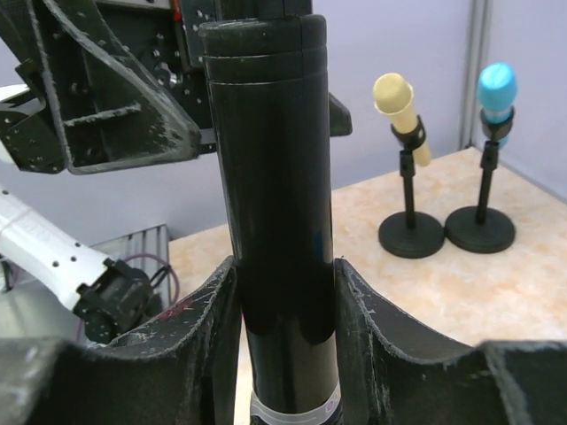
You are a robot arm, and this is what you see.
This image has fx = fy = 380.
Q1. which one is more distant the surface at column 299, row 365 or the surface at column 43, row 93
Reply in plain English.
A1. In this photo, of the surface at column 299, row 365 and the surface at column 43, row 93, the more distant one is the surface at column 43, row 93.

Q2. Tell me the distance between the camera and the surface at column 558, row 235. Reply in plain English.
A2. The estimated depth of the surface at column 558, row 235 from the camera is 59.7 centimetres.

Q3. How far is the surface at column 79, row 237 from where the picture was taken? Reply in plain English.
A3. The surface at column 79, row 237 has a depth from the camera of 79.2 centimetres.

